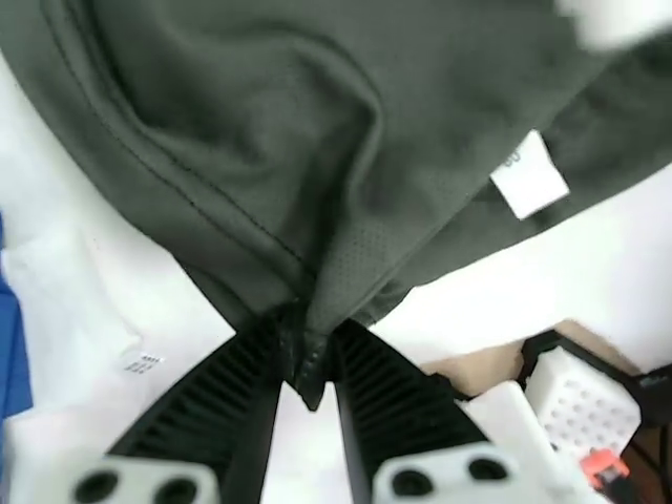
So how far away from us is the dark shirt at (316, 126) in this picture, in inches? 5.9 inches
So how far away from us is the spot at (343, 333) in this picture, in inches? 4.8 inches
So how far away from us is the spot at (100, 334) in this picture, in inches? 6.6 inches
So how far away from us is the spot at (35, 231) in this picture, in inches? 6.3 inches
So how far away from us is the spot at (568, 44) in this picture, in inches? 5.8 inches
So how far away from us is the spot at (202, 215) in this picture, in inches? 5.8 inches
